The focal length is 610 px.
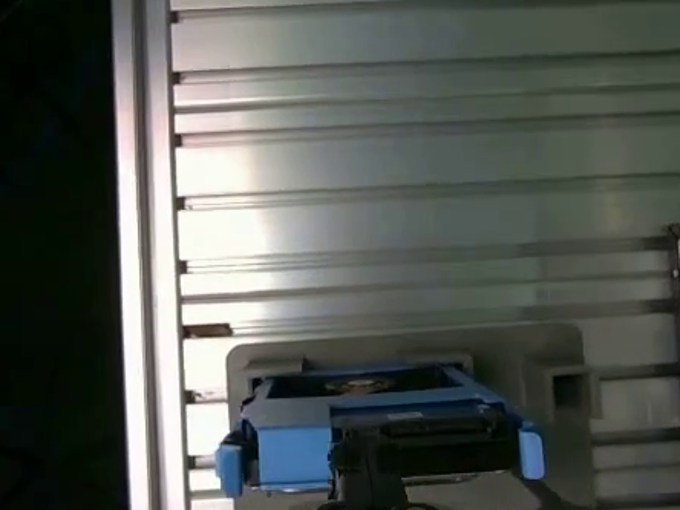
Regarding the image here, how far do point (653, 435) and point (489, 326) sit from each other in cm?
12.3

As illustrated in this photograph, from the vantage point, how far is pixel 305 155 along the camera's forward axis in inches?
14.88

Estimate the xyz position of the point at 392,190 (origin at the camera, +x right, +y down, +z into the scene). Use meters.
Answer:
(0.033, -0.040, 0.379)

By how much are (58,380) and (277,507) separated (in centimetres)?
97.0

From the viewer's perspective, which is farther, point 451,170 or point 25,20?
point 25,20

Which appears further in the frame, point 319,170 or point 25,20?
point 25,20

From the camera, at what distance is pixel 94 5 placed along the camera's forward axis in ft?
3.969

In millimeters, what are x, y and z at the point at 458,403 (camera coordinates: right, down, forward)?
(48, 60, 246)

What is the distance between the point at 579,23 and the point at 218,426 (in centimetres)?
34.1

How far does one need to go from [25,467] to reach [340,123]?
3.672 ft

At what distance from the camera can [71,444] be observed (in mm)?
1174

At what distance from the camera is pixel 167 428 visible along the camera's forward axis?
0.369 meters

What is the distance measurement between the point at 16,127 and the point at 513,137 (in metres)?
1.124

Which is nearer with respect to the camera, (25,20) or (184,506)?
(184,506)

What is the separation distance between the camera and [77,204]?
1.191 meters

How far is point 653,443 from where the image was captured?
379 mm

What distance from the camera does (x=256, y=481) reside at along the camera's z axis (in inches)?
8.48

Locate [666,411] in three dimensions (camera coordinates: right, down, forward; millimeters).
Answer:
(203, 97, 380)

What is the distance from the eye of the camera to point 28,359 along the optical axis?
1.174 m

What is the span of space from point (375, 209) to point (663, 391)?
21.2 cm

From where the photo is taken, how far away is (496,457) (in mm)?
220
